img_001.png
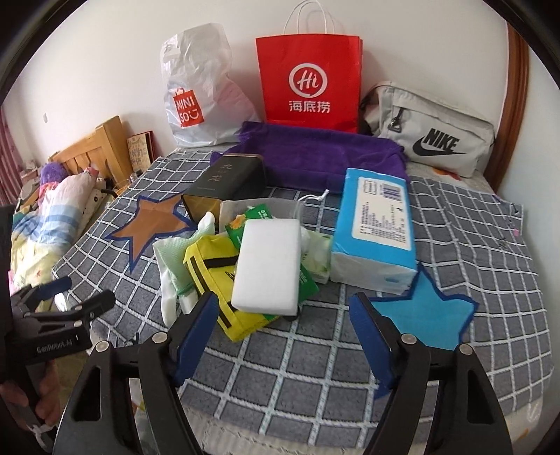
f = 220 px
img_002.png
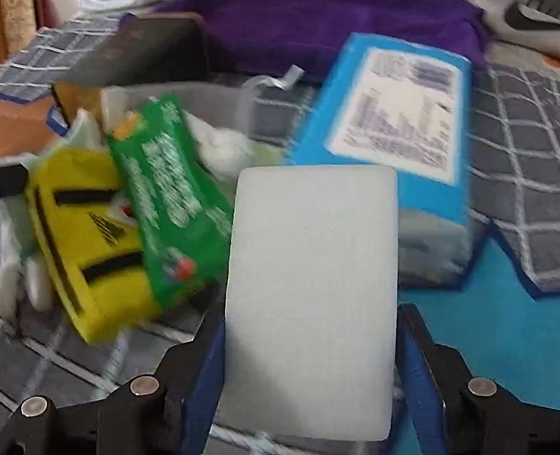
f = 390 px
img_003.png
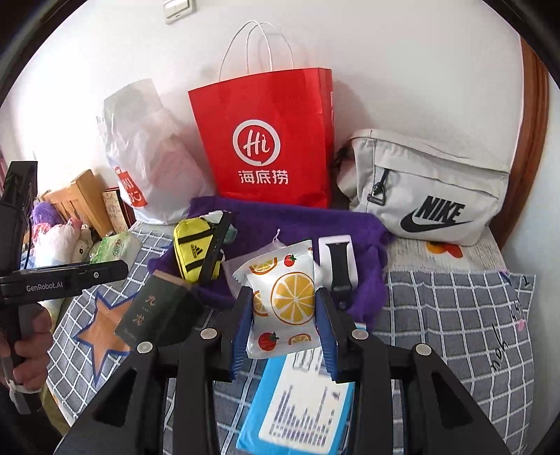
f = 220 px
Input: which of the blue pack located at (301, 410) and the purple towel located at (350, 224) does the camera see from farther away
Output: The purple towel.
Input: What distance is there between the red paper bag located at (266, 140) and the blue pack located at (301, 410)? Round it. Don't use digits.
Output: Thirty-six centimetres.
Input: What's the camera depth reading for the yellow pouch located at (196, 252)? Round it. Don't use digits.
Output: Thirty-two centimetres.
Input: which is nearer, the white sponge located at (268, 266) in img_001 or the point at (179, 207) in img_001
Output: The white sponge located at (268, 266) in img_001.
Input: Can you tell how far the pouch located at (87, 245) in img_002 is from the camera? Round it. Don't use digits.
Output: Eighteen centimetres.
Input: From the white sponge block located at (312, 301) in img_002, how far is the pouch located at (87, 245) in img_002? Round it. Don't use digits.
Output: Thirteen centimetres.
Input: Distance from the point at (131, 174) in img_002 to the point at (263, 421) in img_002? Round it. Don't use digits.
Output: Sixteen centimetres.
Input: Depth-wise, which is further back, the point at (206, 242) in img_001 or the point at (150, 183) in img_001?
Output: The point at (150, 183) in img_001.
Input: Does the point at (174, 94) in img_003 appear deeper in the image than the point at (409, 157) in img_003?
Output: Yes.
